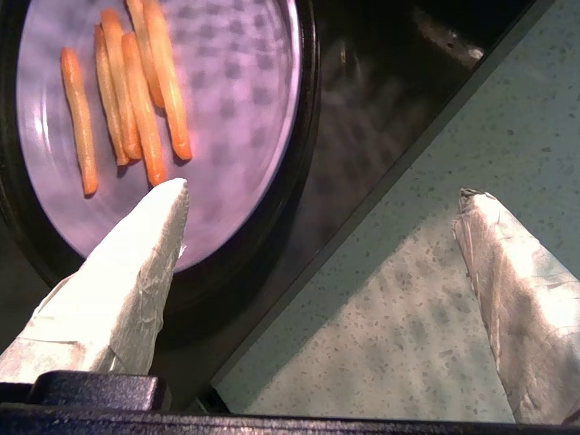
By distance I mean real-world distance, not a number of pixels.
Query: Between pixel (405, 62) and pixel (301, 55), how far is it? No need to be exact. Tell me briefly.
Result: roughly 0.05 metres
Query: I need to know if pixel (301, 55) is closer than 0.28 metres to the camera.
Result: yes
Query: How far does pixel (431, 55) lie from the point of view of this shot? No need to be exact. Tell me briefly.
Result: Roughly 0.17 metres from the viewpoint.
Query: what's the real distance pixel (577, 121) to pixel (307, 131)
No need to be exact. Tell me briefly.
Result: 0.14 metres or so.
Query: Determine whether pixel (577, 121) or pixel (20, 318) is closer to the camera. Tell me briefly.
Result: That would be pixel (577, 121).
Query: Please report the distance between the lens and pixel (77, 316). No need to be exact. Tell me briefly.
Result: Around 0.07 metres.
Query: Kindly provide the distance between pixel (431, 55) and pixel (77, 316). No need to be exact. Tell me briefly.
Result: It comes to 0.17 metres.
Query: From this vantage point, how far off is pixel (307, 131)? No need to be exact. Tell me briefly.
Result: Around 0.19 metres.
